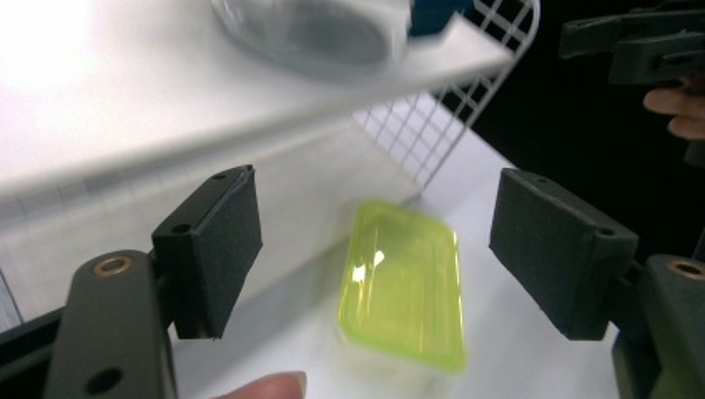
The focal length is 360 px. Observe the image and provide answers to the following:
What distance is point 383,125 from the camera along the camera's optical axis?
0.514 meters

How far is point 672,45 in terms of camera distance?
0.194 m

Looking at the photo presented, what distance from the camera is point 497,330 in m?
0.373

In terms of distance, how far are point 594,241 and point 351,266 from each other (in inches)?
10.02

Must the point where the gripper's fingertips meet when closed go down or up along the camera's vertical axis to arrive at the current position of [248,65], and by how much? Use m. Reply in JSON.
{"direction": "up", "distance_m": 0.068}

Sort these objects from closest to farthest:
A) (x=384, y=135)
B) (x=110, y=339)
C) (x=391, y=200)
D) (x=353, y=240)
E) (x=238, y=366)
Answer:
(x=110, y=339) < (x=238, y=366) < (x=353, y=240) < (x=391, y=200) < (x=384, y=135)

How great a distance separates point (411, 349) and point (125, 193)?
278 millimetres

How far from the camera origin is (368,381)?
29.9 centimetres

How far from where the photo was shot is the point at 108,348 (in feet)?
0.171

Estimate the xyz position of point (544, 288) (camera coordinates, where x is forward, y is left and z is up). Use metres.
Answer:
(0.084, -0.045, -0.021)

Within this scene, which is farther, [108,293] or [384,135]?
[384,135]

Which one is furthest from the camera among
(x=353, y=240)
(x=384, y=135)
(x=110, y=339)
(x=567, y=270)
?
(x=384, y=135)

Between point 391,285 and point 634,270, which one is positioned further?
point 391,285

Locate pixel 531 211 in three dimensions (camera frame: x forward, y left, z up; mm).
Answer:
(86, -43, -3)

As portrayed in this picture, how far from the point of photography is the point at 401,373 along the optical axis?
1.026 feet

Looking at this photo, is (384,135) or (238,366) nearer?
(238,366)

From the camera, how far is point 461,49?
0.297 meters

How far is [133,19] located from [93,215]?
18.2 cm

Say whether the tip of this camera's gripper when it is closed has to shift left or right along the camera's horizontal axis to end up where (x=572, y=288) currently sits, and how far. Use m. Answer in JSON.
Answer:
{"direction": "right", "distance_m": 0.041}

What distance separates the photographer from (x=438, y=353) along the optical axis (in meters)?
0.281

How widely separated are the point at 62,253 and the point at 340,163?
0.904 ft

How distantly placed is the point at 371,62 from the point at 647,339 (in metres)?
0.193

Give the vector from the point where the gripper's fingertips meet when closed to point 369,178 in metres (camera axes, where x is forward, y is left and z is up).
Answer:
(0.328, -0.016, 0.021)

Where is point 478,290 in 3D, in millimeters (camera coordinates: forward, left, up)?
(398, -138, -100)

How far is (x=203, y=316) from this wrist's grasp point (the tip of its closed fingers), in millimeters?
56

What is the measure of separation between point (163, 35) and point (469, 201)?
1.338 feet

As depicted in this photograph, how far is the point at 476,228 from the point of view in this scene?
0.461m
